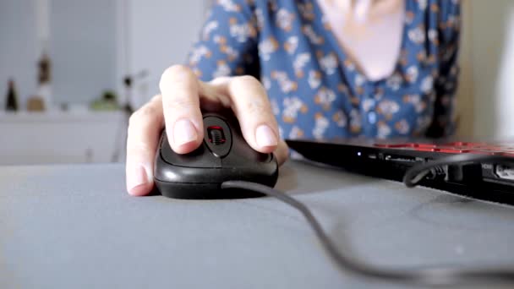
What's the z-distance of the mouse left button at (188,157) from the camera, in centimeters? 33.4 cm.
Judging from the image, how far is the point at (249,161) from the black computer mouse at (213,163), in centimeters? 1.9 cm.
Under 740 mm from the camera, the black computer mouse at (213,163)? Yes.
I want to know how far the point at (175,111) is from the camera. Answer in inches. 14.0 in.
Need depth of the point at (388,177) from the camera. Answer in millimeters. 378 mm.
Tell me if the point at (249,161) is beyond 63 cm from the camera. No.
